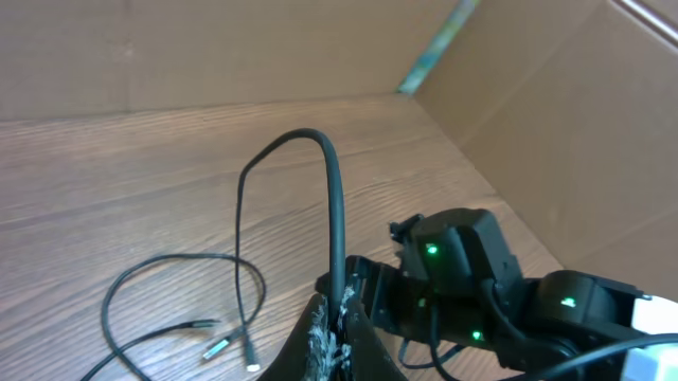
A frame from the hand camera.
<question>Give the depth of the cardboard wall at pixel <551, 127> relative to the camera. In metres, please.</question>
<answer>roughly 0.773 meters</answer>
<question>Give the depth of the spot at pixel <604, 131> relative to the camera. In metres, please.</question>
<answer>roughly 0.706 meters</answer>
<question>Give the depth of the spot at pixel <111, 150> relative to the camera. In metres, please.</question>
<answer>roughly 0.496 meters</answer>
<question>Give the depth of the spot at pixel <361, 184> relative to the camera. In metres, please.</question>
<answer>roughly 0.680 meters</answer>
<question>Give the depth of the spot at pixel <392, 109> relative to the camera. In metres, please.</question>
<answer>roughly 0.907 meters</answer>
